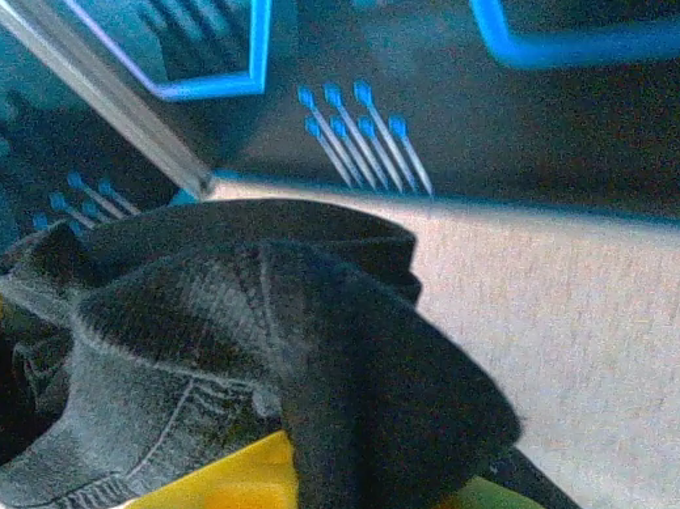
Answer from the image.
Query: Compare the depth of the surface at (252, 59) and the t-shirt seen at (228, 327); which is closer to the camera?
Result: the t-shirt seen at (228, 327)
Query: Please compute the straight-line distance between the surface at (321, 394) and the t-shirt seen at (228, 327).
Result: roughly 0.022 m
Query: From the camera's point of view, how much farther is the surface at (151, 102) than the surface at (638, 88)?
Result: roughly 0.368 m
